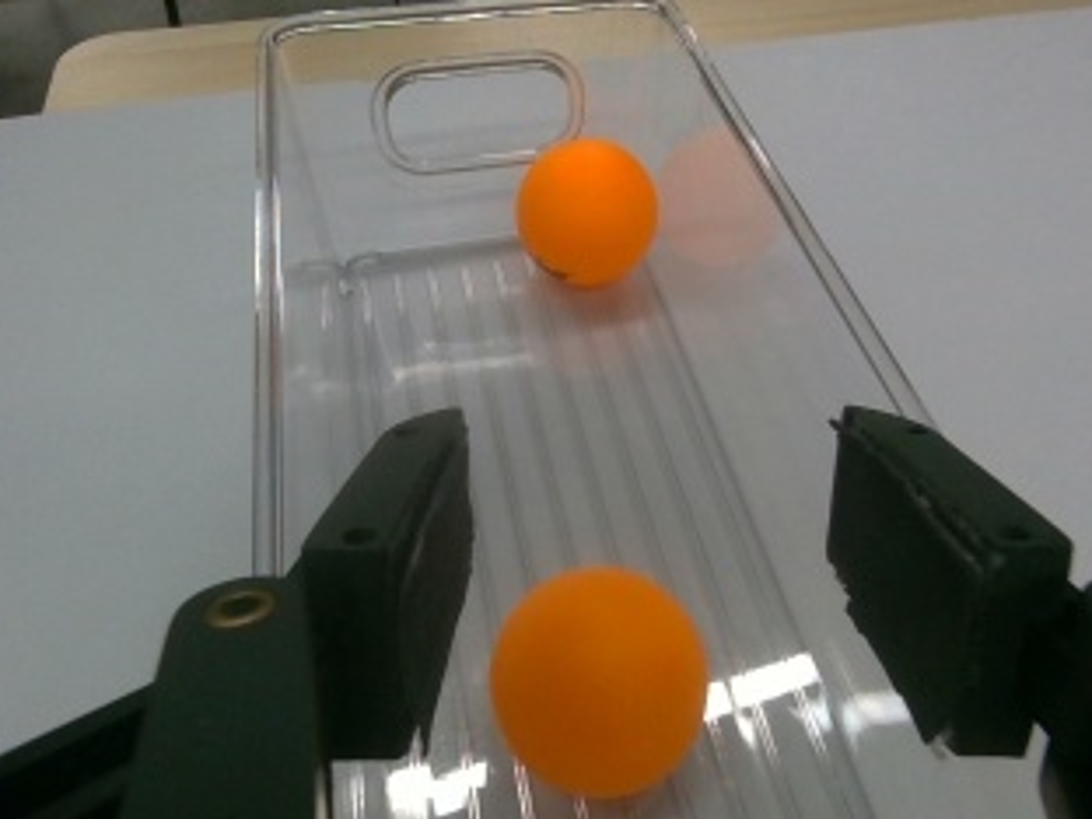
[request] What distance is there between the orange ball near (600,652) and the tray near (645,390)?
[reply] 0.096 metres.
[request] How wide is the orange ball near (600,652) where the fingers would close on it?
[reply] 0.038 metres.
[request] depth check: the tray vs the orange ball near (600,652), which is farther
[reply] The tray.
